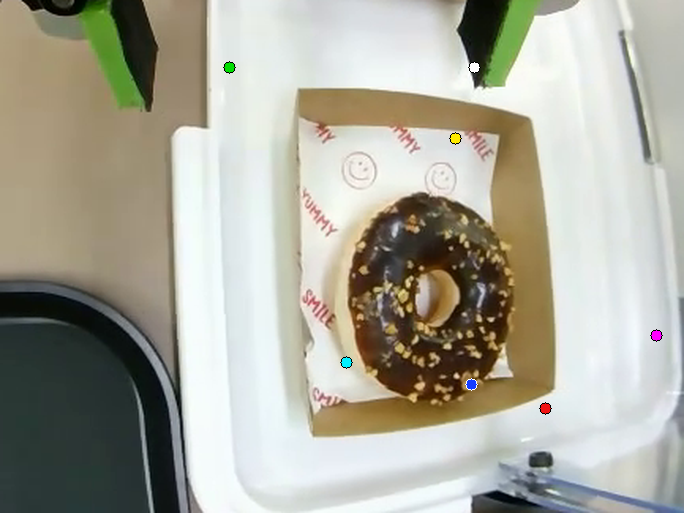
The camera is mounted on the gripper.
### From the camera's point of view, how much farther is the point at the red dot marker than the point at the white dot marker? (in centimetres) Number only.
17.2

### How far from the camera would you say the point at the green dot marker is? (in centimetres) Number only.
25.2

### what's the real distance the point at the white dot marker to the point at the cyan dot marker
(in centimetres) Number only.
15.6

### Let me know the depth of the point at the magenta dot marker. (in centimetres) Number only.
33.6

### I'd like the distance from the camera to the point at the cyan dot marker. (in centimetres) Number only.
25.4

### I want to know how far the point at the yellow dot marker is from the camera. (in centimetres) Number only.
28.7

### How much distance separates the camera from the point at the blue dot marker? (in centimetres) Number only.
24.9

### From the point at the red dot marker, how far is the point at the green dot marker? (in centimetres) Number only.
24.8

